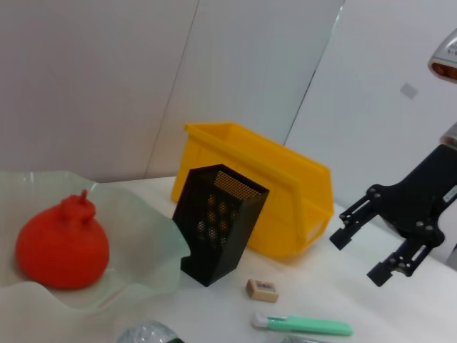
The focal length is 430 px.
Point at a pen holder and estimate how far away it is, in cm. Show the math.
Location: (218, 222)
Endpoints: (188, 275), (234, 170)
Size in the image = √((234 - 188)² + (275 - 170)²) = 115 px
Physical size ≈ 13.3 cm
Depth = focal length · physical size / size in the image = 430 · 13.3 / 115 = 49.7 cm
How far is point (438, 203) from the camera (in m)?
0.438
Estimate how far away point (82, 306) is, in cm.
38.5
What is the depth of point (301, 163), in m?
0.661
